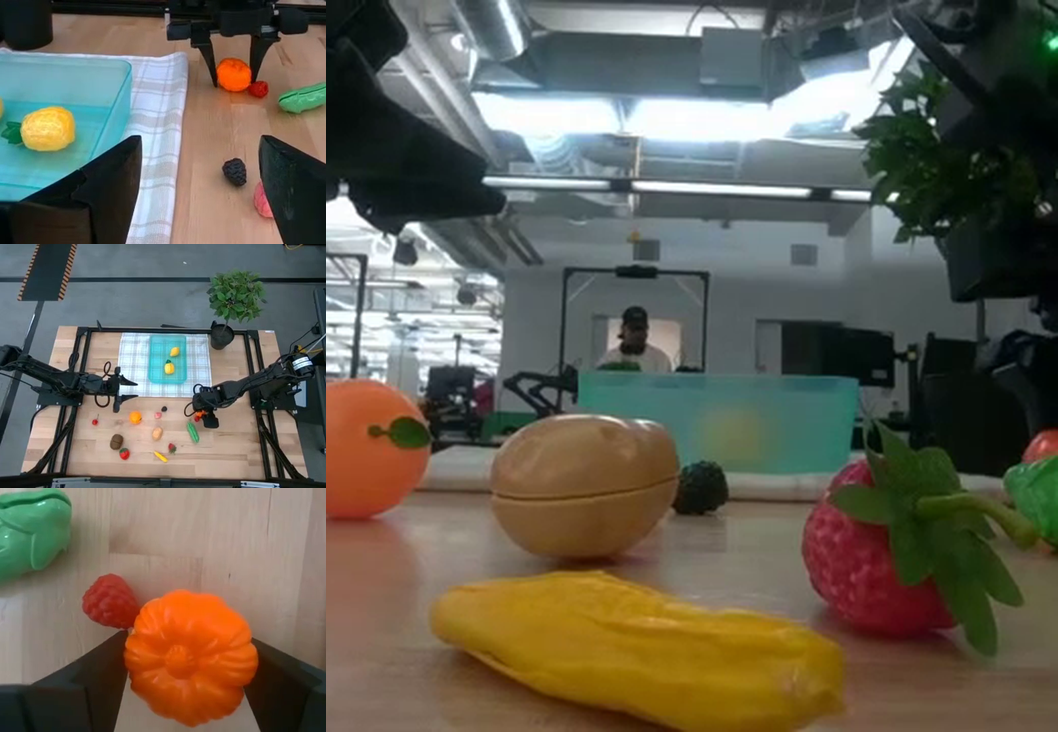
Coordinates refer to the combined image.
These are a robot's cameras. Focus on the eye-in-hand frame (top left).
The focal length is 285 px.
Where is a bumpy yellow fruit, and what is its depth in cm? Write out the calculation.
Location: (48, 127)
Opposite edges: (47, 107), (47, 151)
Span in pixels = 151 − 107 = 44 px
Physical span ≈ 4.6 cm
Distance from the camera = focal length × physical span ÷ span in pixels = 285 × 4.6 ÷ 44 = 29.8 cm
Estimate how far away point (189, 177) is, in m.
0.29
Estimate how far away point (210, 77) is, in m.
0.44
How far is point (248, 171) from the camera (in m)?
0.30
